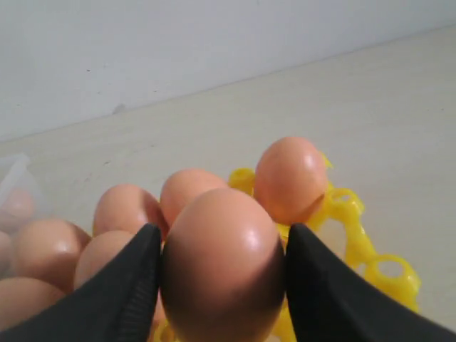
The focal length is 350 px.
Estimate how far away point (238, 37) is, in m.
0.426
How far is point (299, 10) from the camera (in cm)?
40.9
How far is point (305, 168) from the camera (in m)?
0.184
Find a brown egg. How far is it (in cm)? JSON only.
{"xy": [224, 288], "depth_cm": 9.2}
